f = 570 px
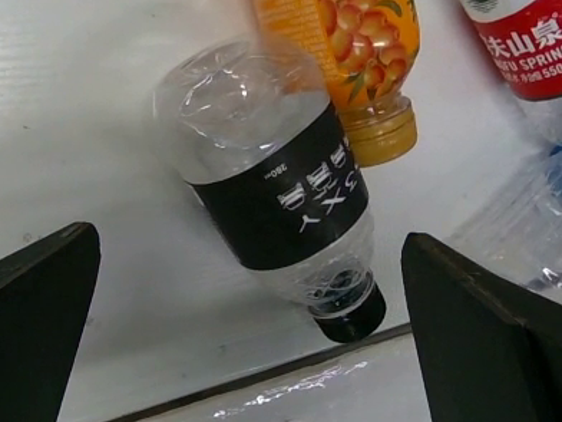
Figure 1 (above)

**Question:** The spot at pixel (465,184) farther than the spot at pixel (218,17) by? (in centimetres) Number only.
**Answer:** 7.2

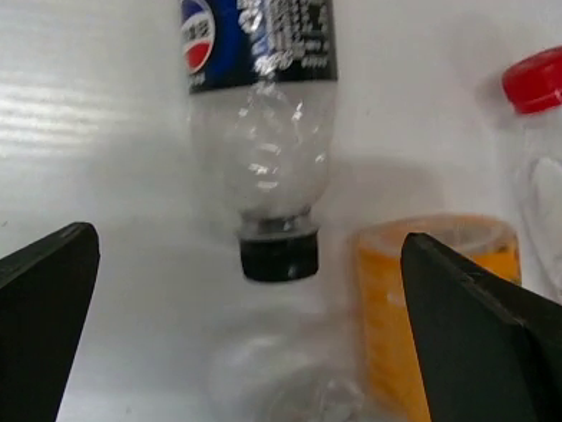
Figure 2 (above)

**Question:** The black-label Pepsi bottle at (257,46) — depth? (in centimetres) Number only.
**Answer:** 18.1

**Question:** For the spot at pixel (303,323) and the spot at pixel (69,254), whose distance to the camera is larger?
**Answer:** spot at pixel (303,323)

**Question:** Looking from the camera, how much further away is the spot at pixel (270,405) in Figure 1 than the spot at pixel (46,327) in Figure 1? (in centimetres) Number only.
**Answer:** 15.0

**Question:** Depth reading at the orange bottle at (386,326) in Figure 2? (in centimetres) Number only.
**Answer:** 21.5

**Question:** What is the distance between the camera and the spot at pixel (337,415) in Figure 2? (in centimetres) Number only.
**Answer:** 20.4

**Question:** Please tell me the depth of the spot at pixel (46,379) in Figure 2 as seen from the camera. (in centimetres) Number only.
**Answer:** 12.1

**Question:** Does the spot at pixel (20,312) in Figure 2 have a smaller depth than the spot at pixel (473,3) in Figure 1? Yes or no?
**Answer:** yes

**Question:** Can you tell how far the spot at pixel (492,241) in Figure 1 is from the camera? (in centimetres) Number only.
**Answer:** 31.5

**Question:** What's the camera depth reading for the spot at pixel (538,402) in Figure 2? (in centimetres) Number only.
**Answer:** 7.6

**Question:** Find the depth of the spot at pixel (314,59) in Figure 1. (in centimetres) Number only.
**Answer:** 20.4

